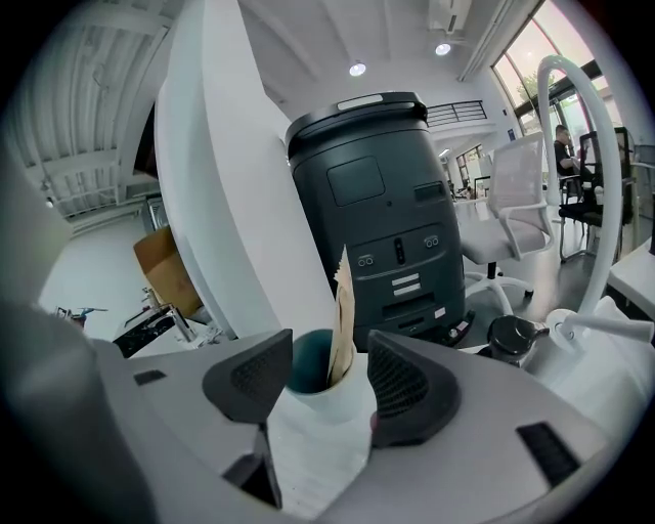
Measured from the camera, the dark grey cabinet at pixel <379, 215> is 45 centimetres away.
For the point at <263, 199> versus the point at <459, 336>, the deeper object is the point at <459, 336>.
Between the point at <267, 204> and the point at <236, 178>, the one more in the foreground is the point at <236, 178>.
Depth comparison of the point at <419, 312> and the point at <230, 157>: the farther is the point at <419, 312>.
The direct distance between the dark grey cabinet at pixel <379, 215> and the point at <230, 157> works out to 40 centimetres.
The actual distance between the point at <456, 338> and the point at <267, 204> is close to 85 centimetres.
